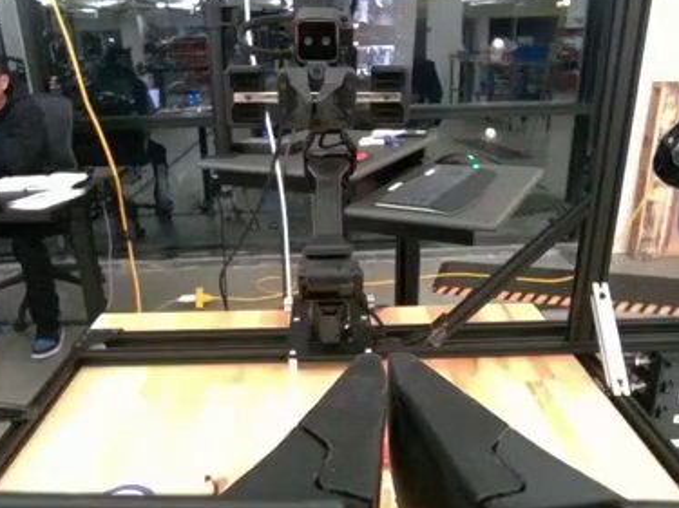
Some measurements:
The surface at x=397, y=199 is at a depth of 139.6 centimetres.
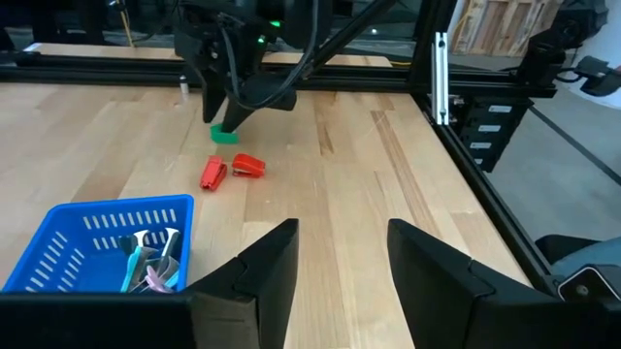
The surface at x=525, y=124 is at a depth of 227.2 centimetres.
